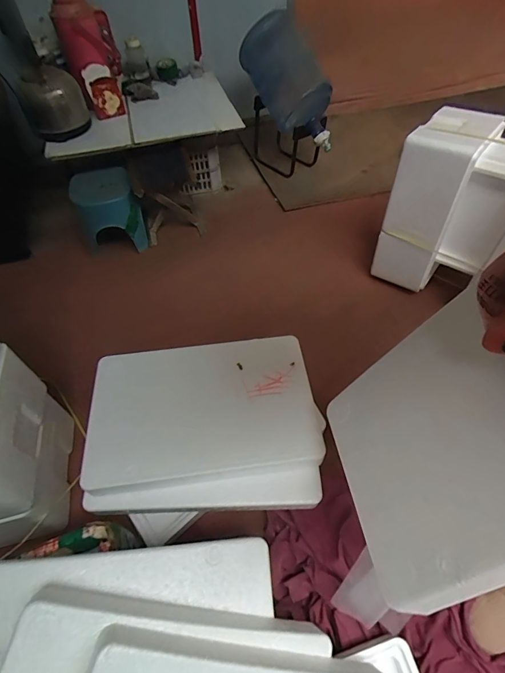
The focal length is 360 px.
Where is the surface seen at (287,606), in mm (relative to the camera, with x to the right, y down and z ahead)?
(68, 524, 701)

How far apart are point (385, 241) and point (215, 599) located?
1014mm

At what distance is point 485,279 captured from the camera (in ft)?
1.24

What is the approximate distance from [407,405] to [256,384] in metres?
0.35

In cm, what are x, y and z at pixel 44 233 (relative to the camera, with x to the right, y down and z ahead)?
(-75.9, -37.5, 132.1)

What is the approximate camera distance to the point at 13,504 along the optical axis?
662mm

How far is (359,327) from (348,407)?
24.50 inches

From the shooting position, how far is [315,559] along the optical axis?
2.411 ft

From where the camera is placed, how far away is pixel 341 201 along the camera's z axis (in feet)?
5.26

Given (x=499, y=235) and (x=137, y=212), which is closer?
(x=499, y=235)

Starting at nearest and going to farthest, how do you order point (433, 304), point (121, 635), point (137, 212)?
point (121, 635), point (433, 304), point (137, 212)

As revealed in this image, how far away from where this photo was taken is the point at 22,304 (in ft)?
4.69

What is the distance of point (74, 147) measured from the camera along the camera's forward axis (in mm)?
1176

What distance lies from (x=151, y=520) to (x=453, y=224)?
3.539 feet

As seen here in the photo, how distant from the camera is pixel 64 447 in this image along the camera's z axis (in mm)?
919

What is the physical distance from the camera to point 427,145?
0.92 meters

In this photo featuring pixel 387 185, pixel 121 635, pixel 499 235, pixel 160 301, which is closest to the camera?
pixel 121 635

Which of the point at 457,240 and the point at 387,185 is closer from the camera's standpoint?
the point at 457,240

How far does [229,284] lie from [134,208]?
52.1cm

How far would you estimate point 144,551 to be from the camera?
59.4cm

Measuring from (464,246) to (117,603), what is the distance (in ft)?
3.75

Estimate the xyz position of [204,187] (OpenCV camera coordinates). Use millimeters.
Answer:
(-202, -634, 1533)

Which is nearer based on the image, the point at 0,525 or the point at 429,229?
the point at 0,525
